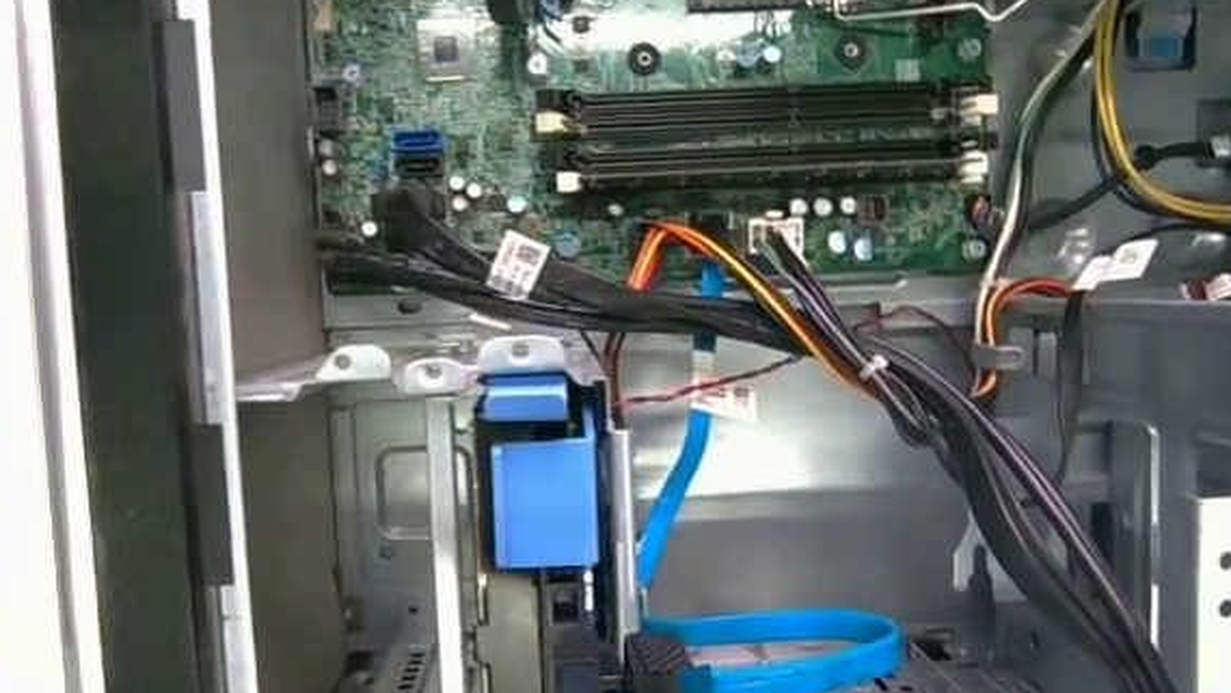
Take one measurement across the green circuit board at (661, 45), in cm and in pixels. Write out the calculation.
Physical span ≈ 24.7 cm
Opposite edges: (312, 45), (988, 45)
Span in the image = 988 - 312 = 676 px
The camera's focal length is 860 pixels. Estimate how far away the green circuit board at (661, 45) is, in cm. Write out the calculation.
Distance = focal length × physical span / span in the image = 860 × 24.7 / 676 = 31.4 cm
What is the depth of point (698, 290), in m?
0.289
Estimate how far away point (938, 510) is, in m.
0.339
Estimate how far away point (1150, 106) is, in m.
0.324
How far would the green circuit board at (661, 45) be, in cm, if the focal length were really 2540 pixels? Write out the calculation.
Distance = focal length × physical span / span in the image = 2540 × 24.7 / 676 = 92.8 cm
